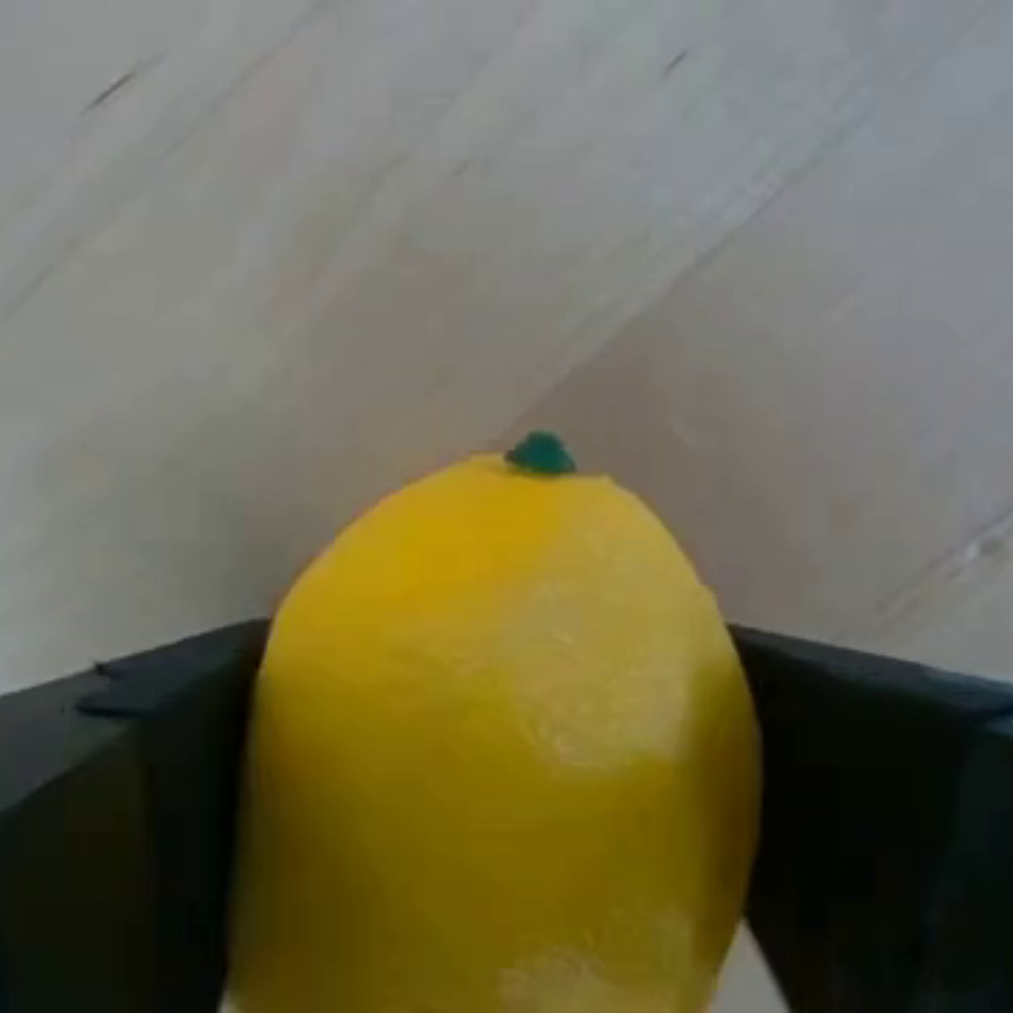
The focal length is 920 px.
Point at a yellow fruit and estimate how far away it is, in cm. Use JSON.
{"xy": [502, 778], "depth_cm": 7.2}
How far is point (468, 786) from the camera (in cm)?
7.3
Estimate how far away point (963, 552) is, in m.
0.105
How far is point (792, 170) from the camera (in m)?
0.094
